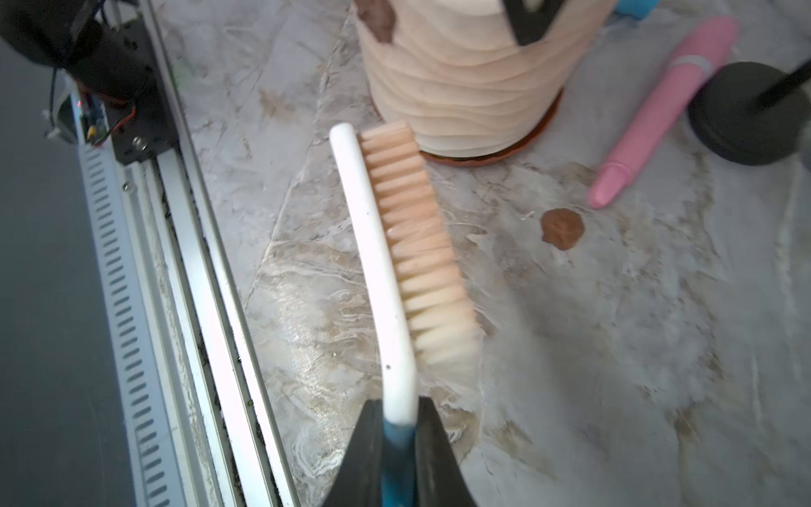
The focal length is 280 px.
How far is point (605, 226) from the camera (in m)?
0.291
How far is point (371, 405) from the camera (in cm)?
8.8
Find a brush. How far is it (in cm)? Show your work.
Position in the image: (426, 328)
Edges: (372, 315), (470, 300)
Apparent size = sqrt((470 - 372)^2 + (315 - 300)^2) = 99 px
Actual size ≈ 3.2 cm
Distance from the camera = focal length * actual size / apparent size = 280 * 3.2 / 99 = 9.1 cm
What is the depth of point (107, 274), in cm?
30.9
